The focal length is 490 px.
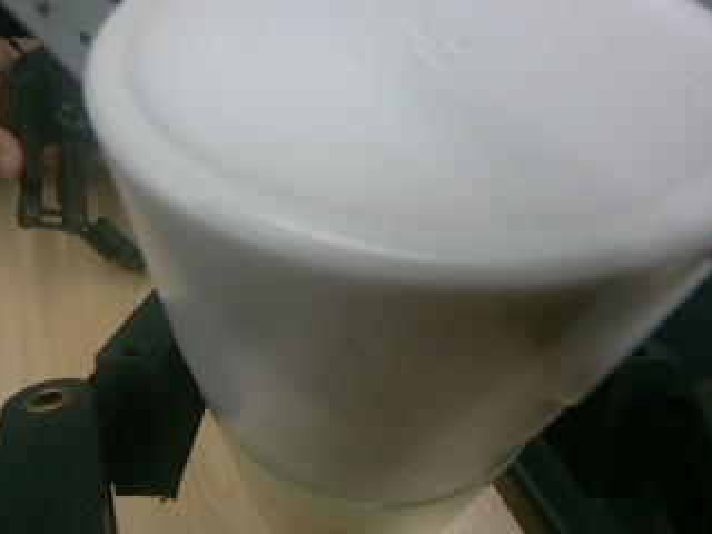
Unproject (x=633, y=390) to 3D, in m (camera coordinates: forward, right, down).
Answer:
(0.075, 0.041, 0.018)

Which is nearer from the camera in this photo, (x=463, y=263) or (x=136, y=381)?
(x=463, y=263)

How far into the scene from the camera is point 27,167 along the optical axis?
25.0 cm

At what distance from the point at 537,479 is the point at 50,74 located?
30.4 cm

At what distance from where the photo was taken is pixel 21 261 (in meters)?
0.313

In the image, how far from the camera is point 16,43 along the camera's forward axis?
245 millimetres

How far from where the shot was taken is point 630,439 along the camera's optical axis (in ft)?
0.254

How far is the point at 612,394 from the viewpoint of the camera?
7.5 cm

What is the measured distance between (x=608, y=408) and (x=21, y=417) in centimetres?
8.4

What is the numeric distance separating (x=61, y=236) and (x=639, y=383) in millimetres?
357

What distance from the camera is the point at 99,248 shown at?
0.283 metres

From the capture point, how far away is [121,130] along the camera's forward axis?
0.045 m

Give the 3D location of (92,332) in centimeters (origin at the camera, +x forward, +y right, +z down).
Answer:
(28.4, -16.1, 4.0)

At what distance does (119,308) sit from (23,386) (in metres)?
0.067

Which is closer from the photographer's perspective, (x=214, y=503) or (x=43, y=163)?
(x=214, y=503)

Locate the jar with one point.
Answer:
(428, 223)

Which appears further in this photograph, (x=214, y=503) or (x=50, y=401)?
(x=214, y=503)

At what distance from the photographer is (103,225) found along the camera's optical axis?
281 mm
